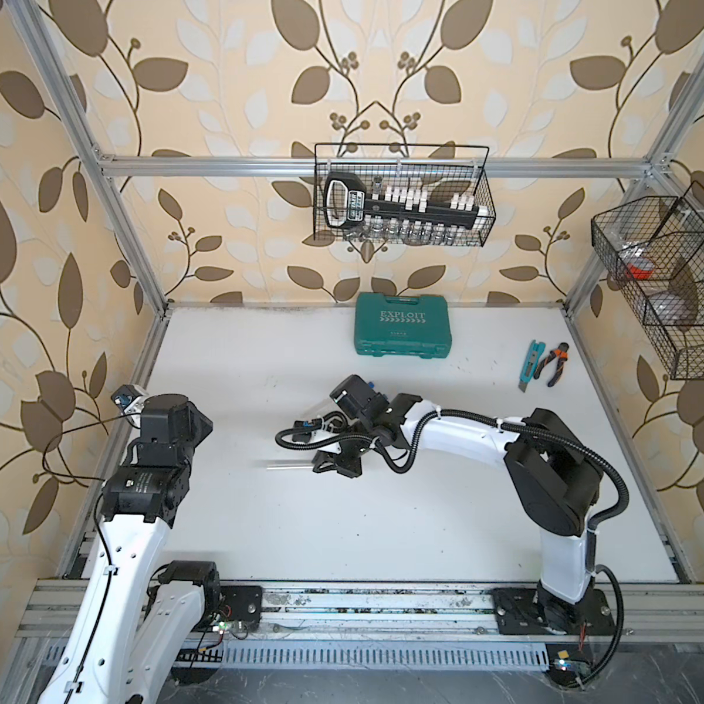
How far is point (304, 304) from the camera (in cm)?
125.7
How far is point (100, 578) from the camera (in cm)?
44.8
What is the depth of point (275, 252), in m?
1.126
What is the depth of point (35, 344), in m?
0.785
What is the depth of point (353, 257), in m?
1.141
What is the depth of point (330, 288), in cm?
122.2
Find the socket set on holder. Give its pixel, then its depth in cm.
(346, 196), 84.7 cm
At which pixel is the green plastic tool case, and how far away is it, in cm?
(418, 324), 112.5 cm
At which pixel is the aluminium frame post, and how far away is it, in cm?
(655, 166), 91.0 cm
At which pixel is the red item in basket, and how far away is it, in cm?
(641, 267), 82.1 cm
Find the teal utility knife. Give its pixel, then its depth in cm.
(530, 360), 109.5 cm
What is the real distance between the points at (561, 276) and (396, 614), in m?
0.942
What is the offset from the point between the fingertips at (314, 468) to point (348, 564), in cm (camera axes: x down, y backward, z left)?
16.7, 4.8, -6.5
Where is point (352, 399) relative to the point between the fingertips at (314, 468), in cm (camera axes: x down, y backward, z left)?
-15.1, 13.0, -7.1
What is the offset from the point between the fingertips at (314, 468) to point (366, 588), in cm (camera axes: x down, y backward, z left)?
19.7, 7.2, -9.8
